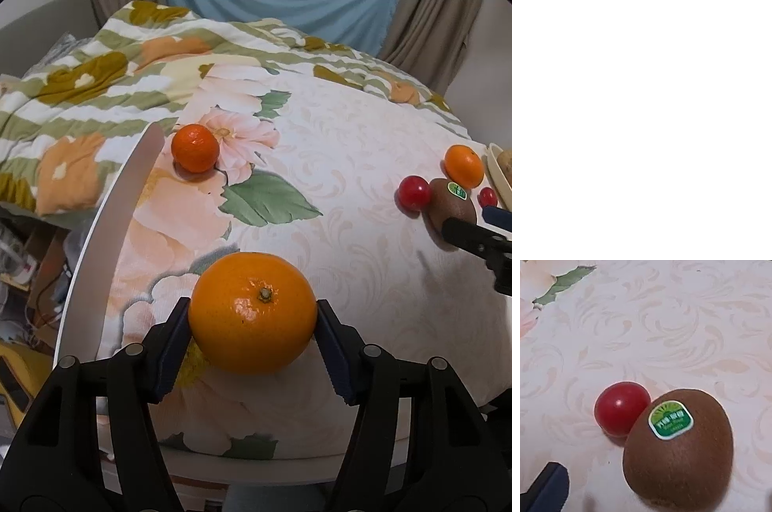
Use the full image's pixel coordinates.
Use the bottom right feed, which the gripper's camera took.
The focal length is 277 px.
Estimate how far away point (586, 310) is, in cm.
22.1
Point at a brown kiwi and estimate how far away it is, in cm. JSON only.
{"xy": [678, 449], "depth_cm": 11.5}
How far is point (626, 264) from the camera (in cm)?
25.2
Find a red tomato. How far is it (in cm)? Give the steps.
Location: (622, 408)
Edges: (602, 430), (636, 382)
Span in pixels = √((636 − 602)² + (430 − 382)²) = 59 px
Physical span ≈ 3.2 cm
Depth = focal length × physical span / span in pixels = 277 × 3.2 / 59 = 15.0 cm
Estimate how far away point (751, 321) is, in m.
0.203
